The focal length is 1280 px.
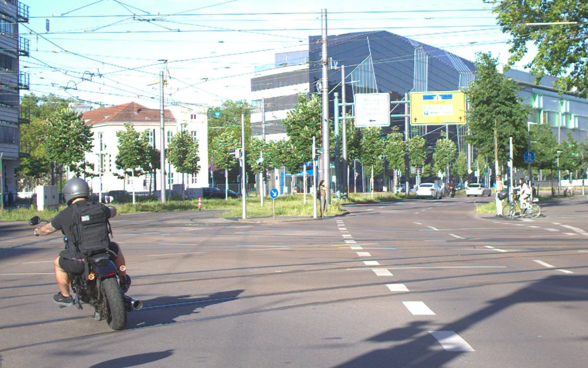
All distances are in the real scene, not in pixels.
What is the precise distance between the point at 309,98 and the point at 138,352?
200 feet

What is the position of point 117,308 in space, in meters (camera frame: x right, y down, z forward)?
(-1.74, 1.21, 12.61)

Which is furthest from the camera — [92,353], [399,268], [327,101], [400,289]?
[327,101]

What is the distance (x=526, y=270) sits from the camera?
833 inches

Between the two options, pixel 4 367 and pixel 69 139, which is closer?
pixel 4 367

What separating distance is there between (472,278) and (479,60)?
4366cm

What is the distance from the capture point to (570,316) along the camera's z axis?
14090 mm

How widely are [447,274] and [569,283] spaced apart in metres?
2.59

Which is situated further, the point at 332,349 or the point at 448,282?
the point at 448,282

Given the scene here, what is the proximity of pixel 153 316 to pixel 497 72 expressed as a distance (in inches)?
1937

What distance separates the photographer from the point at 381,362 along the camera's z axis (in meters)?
10.7

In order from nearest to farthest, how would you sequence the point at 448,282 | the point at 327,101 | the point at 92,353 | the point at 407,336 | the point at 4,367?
the point at 4,367 < the point at 92,353 < the point at 407,336 < the point at 448,282 < the point at 327,101

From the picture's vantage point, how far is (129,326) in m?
12.6

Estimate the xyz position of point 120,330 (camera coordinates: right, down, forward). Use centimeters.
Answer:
(-177, 148, 1312)

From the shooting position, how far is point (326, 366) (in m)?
10.4

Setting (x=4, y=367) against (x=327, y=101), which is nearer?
(x=4, y=367)

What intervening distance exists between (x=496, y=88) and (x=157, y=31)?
3148 cm

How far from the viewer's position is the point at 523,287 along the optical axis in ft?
58.8

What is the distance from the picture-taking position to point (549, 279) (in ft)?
63.1

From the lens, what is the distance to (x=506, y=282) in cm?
1870

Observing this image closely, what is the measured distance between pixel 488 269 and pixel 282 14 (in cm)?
1034

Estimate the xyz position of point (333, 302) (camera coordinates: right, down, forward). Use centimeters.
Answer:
(50, 146, 1595)

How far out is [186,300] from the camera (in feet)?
54.4
